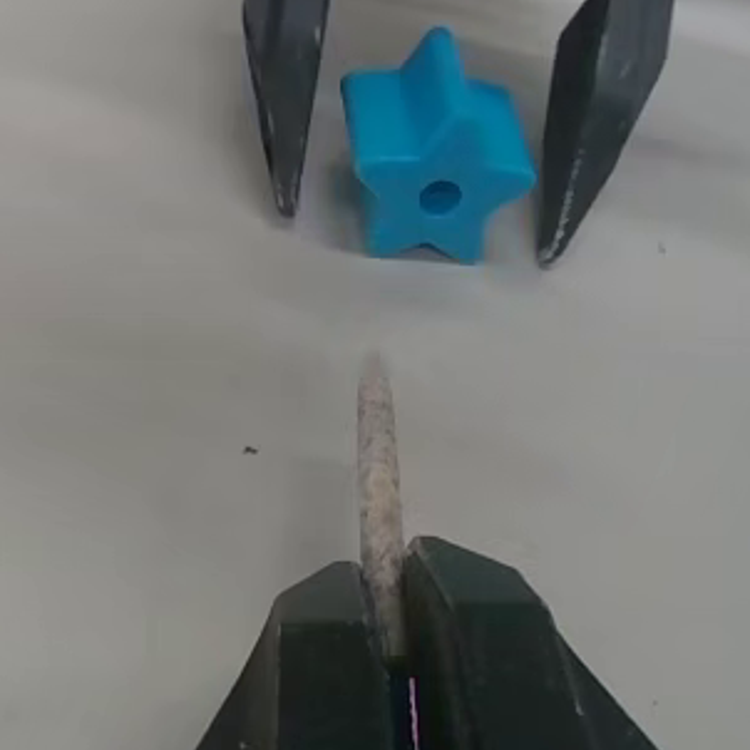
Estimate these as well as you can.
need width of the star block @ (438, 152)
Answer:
3.1 centimeters
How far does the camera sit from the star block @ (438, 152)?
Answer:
16.5 centimeters
